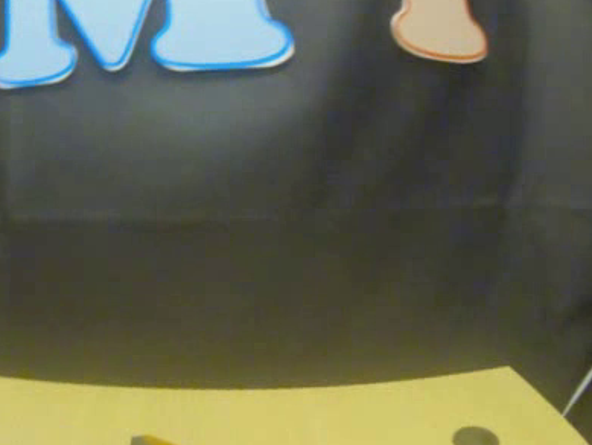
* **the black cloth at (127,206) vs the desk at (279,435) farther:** the black cloth
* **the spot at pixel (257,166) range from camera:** 0.49 m
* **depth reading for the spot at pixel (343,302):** 0.53 m
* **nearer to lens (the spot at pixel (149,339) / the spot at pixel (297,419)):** the spot at pixel (297,419)
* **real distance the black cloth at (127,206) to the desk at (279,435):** 0.29 m
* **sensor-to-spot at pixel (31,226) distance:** 0.46 m
